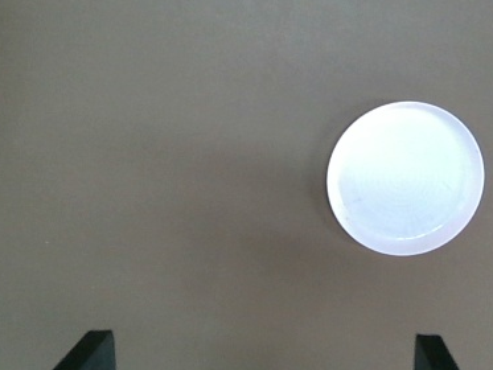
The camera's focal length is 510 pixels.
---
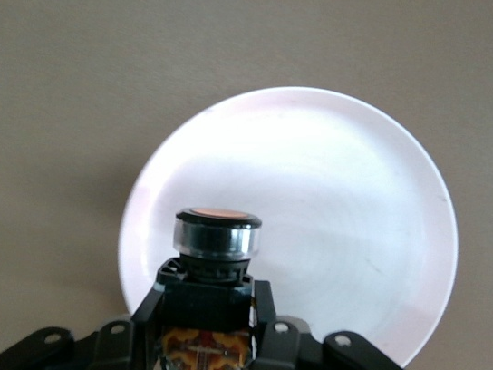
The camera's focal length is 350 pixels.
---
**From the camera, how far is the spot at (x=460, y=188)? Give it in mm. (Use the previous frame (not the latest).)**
It's 584 mm away.

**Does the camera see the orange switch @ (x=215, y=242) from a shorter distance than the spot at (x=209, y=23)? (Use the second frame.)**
yes

